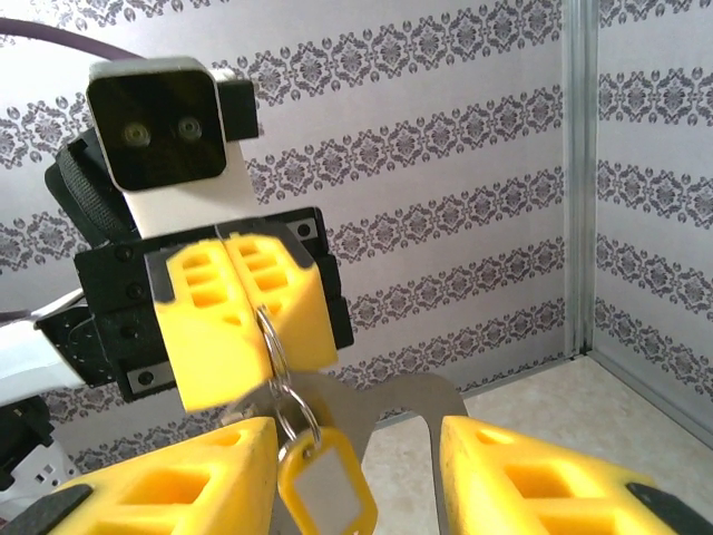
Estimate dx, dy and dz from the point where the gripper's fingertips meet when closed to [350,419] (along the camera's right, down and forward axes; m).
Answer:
(-0.002, 0.002, 0.017)

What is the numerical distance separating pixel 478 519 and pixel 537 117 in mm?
781

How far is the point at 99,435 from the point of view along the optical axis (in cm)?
75.2

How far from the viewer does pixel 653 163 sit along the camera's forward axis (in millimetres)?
648

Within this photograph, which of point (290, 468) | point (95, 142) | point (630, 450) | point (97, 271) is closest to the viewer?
point (290, 468)

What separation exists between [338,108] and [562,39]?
1.246 ft

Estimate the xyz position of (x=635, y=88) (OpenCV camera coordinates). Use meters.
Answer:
(0.414, -0.272, 0.643)

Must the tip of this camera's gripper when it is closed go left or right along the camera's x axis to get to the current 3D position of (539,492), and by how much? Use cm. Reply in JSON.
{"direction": "right", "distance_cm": 3.0}

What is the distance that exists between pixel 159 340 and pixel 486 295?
2.423 ft

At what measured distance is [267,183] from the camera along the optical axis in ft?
2.182

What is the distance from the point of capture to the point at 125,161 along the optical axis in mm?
156

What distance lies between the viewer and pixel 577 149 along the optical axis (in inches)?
29.55

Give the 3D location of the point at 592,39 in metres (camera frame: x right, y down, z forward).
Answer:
(0.370, -0.366, 0.682)

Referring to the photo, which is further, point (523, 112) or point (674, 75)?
point (523, 112)

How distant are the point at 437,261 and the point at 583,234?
0.284 meters

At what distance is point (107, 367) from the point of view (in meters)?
0.277

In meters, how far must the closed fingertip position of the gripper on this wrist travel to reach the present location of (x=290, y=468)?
0.021

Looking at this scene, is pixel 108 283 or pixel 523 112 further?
pixel 523 112

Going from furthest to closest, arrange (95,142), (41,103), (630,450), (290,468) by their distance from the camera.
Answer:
(630,450) > (41,103) > (95,142) > (290,468)

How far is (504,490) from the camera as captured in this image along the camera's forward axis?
6.2cm

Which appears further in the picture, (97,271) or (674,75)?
(674,75)

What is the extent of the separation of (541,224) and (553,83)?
9.58 inches

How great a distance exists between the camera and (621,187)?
719mm

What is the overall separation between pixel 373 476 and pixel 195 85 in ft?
2.263

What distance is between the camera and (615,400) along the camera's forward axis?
29.36 inches

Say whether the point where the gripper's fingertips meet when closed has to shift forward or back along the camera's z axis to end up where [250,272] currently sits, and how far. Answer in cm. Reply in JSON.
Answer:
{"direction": "forward", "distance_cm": 4.7}

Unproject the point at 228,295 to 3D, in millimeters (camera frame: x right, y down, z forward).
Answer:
(-38, 7, 132)
